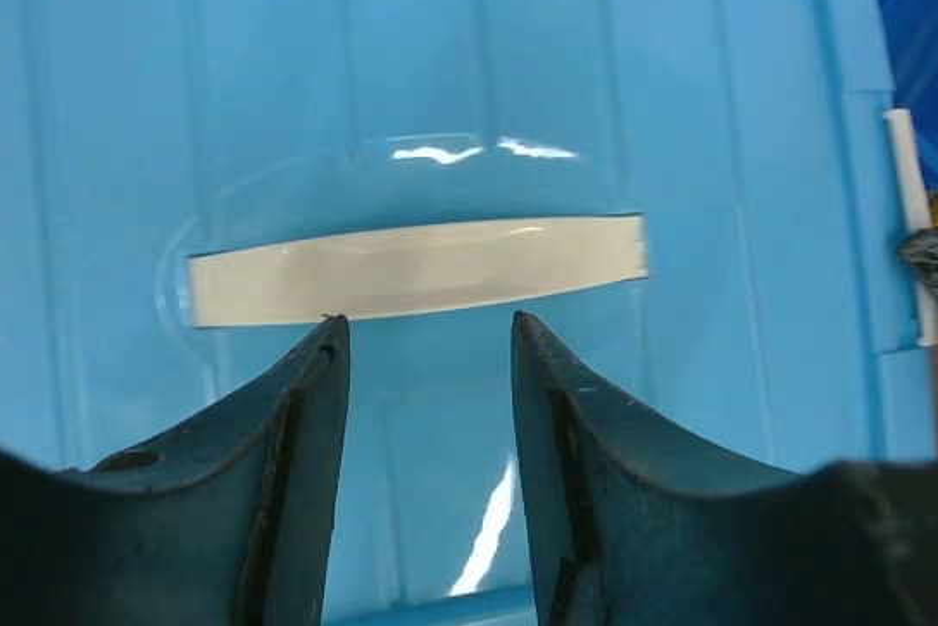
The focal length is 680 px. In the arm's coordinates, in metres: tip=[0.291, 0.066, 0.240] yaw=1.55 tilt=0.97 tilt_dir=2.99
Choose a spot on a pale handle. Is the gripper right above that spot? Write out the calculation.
Pale handle: pixel (414, 268)
Spot straight below the gripper: (398, 325)
Offset right in the picture ≈ 0.004 m
Offset up in the picture ≈ 0.017 m
Picture right, in the arm's axes = (cos(yaw), sin(yaw)) = (cos(1.55), sin(1.55)) = (0.021, 1.000)
Picture up, in the arm's axes = (-sin(yaw), cos(yaw)) = (-1.000, 0.021)
Move = offset right × picture right + offset up × picture up = 0.004 × (0.021, 1.000) + 0.017 × (-1.000, 0.021) = (-0.017, 0.004) m
New position = tip + move = (0.291, 0.066) + (-0.017, 0.004) = (0.274, 0.070) m
Distance to move = √((-0.017)² + 0.004²) = 0.017 m
Lined up (within 0.02 m)? 0.017 < 0.02, so yes
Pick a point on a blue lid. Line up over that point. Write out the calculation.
Blue lid: pixel (47, 85)
Spot straight below the gripper: (398, 325)
Offset right in the picture ≈ -0.098 m
Offset up in the picture ≈ 0.067 m
Picture right, in the arm's axes = (cos(yaw), sin(yaw)) = (cos(1.55), sin(1.55)) = (0.021, 1.000)
Picture up, in the arm's axes = (-sin(yaw), cos(yaw)) = (-1.000, 0.021)
Move = offset right × picture right + offset up × picture up = -0.098 × (0.021, 1.000) + 0.067 × (-1.000, 0.021) = (-0.069, -0.097) m
New position = tip + move = (0.291, 0.066) + (-0.069, -0.097) = (0.222, -0.031) m
Distance to move = √((-0.069)² + (-0.097)²) = 0.119 m
Lined up before the move (within 0.02 m)? 0.119 ≥ 0.02, so no
